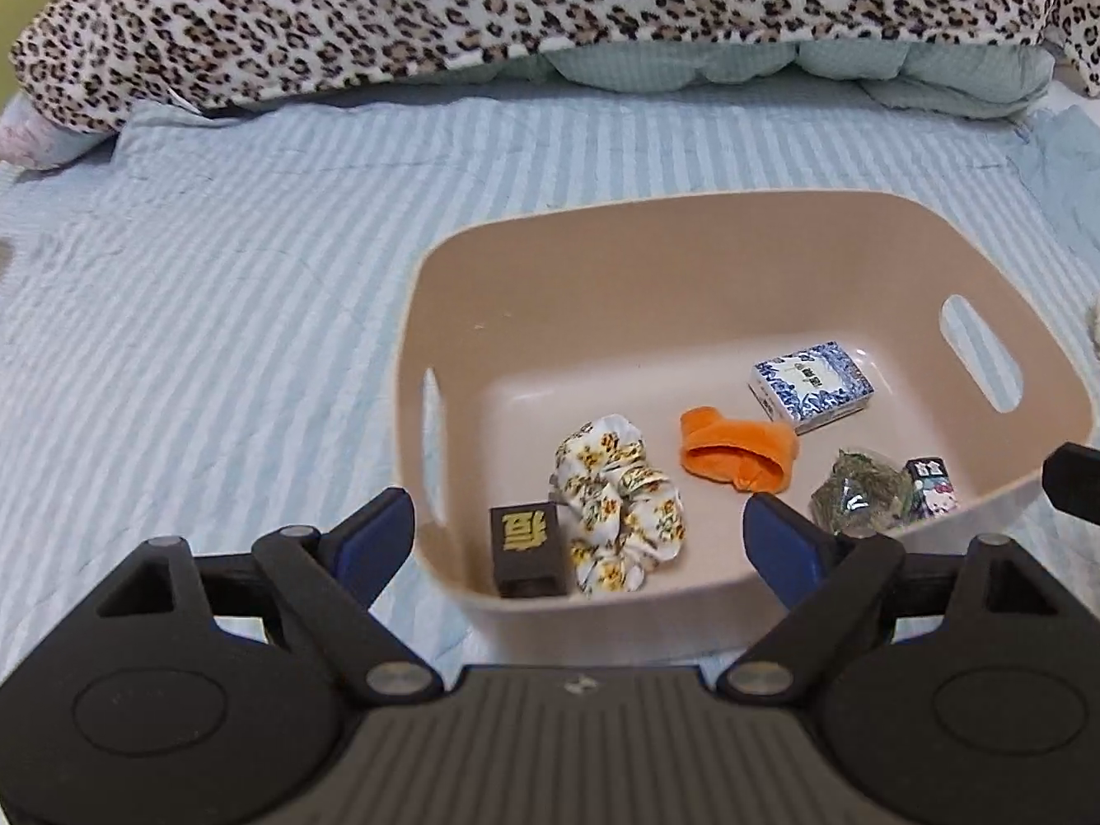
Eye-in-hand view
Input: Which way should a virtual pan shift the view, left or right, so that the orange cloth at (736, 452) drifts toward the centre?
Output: right
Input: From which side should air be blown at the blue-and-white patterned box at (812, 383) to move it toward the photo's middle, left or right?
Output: right
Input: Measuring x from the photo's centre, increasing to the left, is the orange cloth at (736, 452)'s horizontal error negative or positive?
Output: negative
